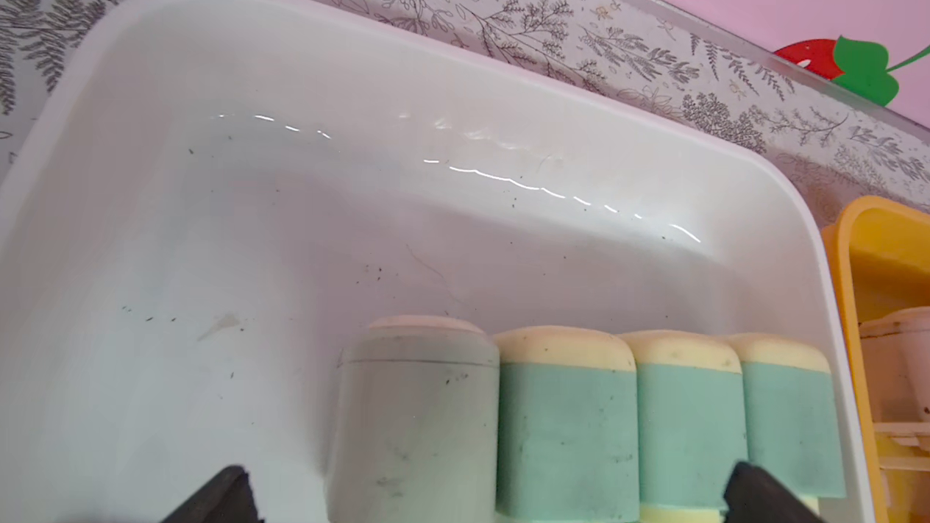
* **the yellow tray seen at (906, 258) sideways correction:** 290 mm to the right
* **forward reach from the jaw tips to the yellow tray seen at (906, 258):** 231 mm
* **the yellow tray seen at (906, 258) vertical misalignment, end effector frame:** 102 mm down
